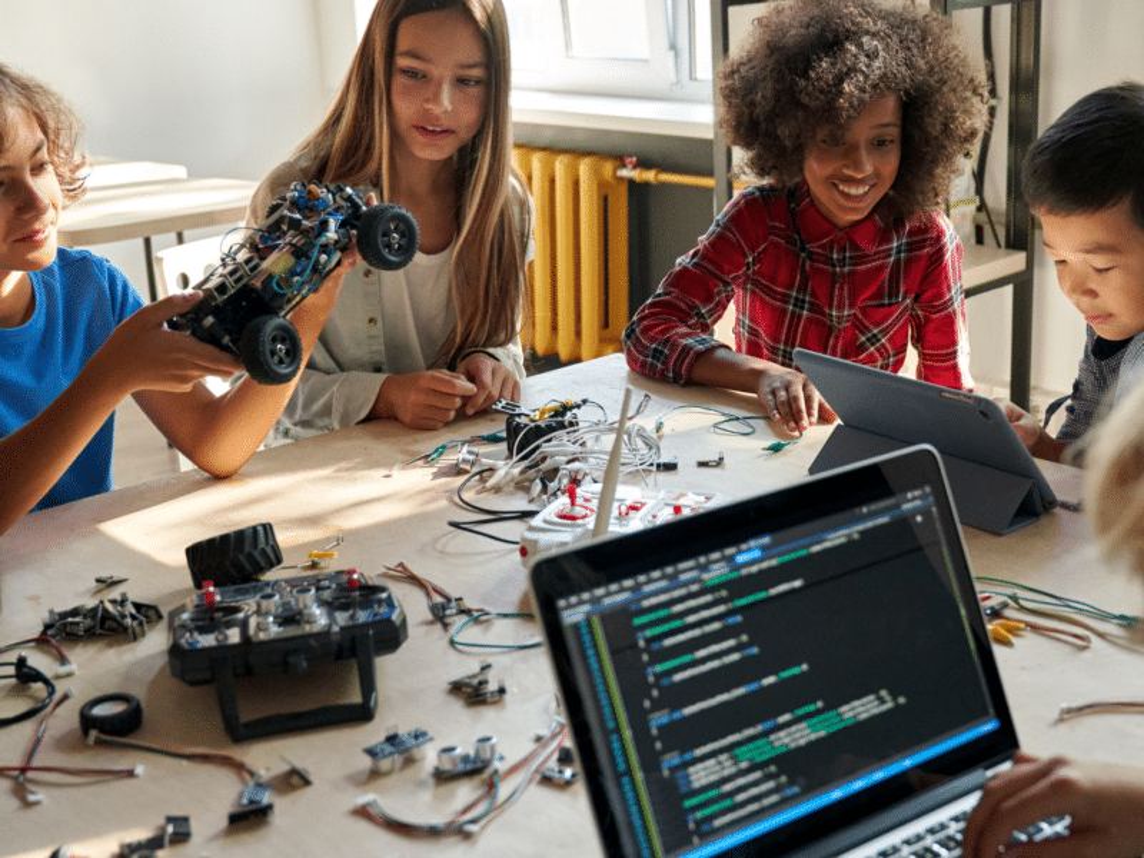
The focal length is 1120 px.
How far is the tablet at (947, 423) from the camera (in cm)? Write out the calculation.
Edges: (794, 351), (1055, 505)
Real size ≈ 30.3 cm
Size in the image = √((1055 - 794)² + (505 - 351)²) = 303 px
Depth = focal length · real size / size in the image = 1120 · 30.3 / 303 = 112.0 cm
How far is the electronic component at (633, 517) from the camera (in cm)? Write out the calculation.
Edges: (521, 556), (719, 494)
Real size ≈ 20.1 cm
Size in the image = √((719 - 521)² + (556 - 494)²) = 207 px
Depth = focal length · real size / size in the image = 1120 · 20.1 / 207 = 108.8 cm
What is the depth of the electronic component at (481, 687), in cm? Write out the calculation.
Edges: (449, 687), (492, 665)
Real size ≈ 3.8 cm
Size in the image = √((492 - 449)² + (687 - 665)²) = 48 px
Depth = focal length · real size / size in the image = 1120 · 3.8 / 48 = 88.7 cm
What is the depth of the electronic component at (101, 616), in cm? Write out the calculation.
Edges: (48, 614), (162, 616)
Real size ≈ 10.1 cm
Size in the image = √((162 - 48)² + (616 - 614)²) = 114 px
Depth = focal length · real size / size in the image = 1120 · 10.1 / 114 = 99.2 cm
